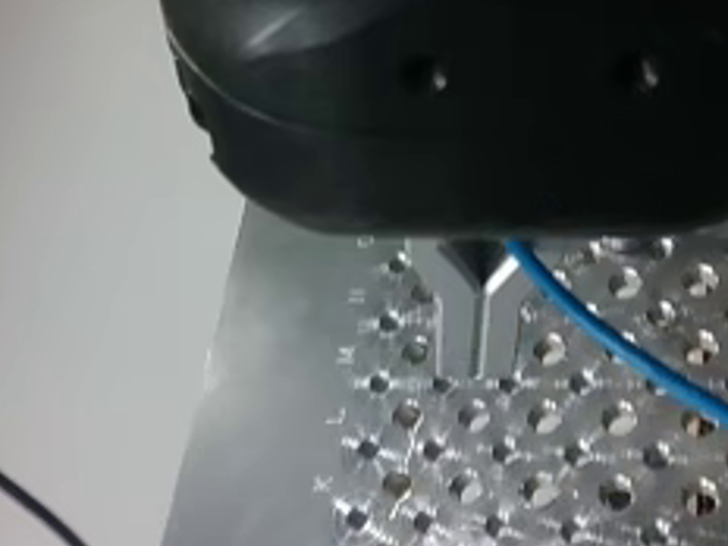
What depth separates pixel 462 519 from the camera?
0.835 ft

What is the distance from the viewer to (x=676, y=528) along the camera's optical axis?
23.2 centimetres

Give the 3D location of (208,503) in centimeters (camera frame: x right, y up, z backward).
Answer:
(-4.6, -6.9, -28.6)

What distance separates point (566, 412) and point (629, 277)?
0.044m

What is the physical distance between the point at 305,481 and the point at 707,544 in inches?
4.42

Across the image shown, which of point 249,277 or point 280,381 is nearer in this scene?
point 280,381

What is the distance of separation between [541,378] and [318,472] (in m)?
0.070

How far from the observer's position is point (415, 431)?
272mm

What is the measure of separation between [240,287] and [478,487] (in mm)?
110

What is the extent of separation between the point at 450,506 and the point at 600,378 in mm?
54

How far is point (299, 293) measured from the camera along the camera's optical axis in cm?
31.1

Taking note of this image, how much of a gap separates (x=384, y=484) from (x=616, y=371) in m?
0.072

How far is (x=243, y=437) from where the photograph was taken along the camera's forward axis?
0.960ft

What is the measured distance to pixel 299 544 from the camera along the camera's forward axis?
26.9cm

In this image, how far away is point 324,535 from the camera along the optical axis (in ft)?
0.877

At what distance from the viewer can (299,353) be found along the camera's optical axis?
299 mm

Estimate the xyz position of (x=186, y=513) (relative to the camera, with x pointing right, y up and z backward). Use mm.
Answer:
(-53, -72, -287)

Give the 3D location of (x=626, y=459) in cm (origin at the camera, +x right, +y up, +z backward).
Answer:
(6.8, -4.9, -24.5)

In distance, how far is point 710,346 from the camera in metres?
0.253
